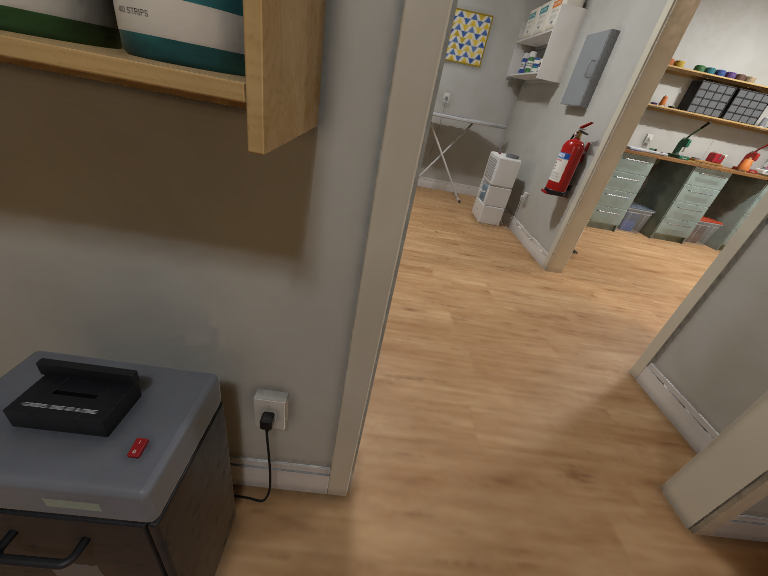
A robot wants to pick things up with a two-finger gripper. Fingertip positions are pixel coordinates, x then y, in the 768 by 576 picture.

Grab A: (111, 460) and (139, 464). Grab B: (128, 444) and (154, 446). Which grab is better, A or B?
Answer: B

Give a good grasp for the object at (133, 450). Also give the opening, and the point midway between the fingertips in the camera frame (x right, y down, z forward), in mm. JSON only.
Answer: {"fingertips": [[124, 448], [152, 451]], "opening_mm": 38, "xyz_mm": [-348, 229, 472]}

